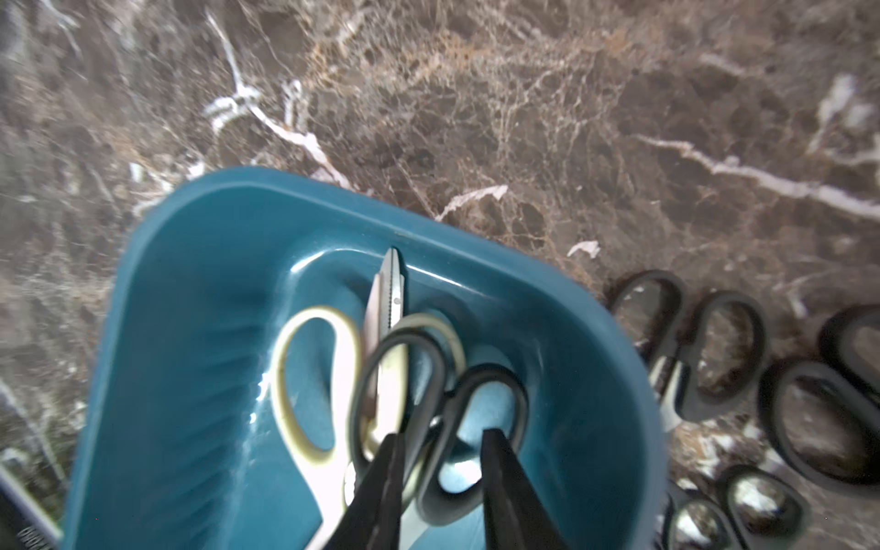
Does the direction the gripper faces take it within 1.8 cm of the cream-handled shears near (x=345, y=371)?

no

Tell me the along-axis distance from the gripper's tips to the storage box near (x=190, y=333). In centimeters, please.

3.4 cm

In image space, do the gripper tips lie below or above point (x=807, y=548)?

above

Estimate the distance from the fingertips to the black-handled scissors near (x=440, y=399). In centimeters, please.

2.5 cm

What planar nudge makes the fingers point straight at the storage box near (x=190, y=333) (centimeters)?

left by 9.7 cm, up by 1.5 cm

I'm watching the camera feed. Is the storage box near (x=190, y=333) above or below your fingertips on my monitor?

above

